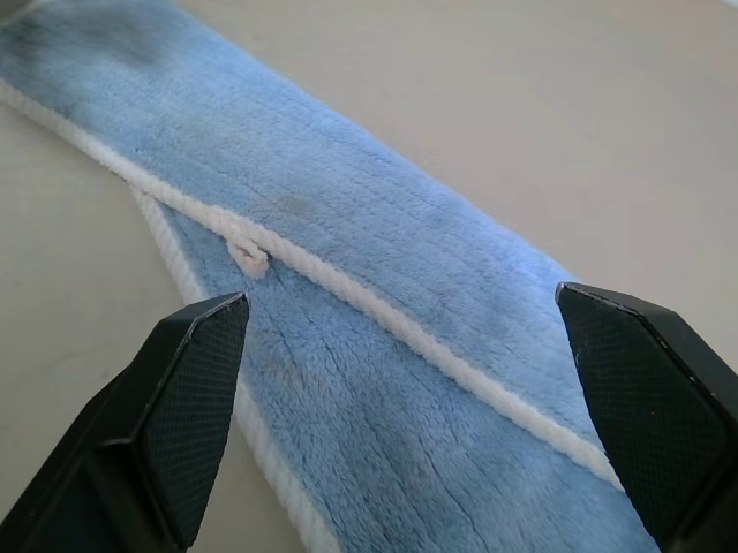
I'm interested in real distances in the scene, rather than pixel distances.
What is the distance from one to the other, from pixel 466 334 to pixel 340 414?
0.052m

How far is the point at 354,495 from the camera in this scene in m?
0.129

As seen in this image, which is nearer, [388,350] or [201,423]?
[201,423]

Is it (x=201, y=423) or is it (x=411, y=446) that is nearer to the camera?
(x=201, y=423)

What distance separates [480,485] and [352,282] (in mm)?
79

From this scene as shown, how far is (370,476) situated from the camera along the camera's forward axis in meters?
0.133

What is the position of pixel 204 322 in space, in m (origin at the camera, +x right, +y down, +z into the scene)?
(-0.027, 0.008, 0.078)

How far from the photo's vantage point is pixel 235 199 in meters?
0.188

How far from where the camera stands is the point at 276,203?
0.618ft

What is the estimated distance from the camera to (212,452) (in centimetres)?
8.0

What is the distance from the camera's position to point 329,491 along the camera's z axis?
0.129m

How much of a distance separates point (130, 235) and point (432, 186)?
0.422 feet

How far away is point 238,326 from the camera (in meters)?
0.098

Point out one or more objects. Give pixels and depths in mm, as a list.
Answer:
- hem [346,288]: 167 mm

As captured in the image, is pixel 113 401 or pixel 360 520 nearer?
pixel 113 401

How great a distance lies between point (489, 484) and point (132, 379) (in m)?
0.111

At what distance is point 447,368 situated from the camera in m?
0.154

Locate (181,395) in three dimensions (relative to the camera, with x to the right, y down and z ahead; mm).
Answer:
(-27, 18, 68)
